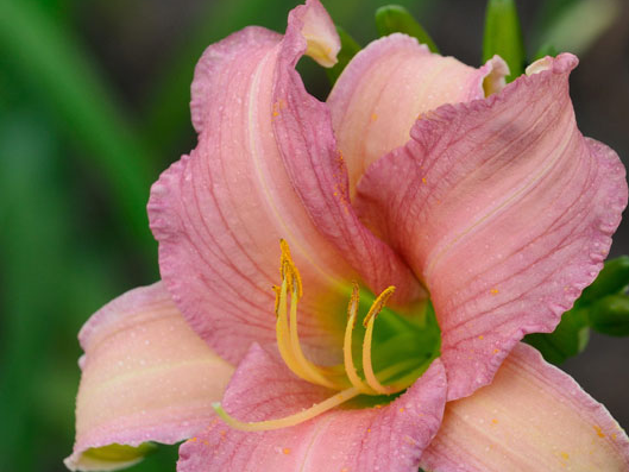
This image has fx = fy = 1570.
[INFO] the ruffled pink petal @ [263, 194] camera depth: 29.5 cm
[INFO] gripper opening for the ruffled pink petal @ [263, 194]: 3.7 cm
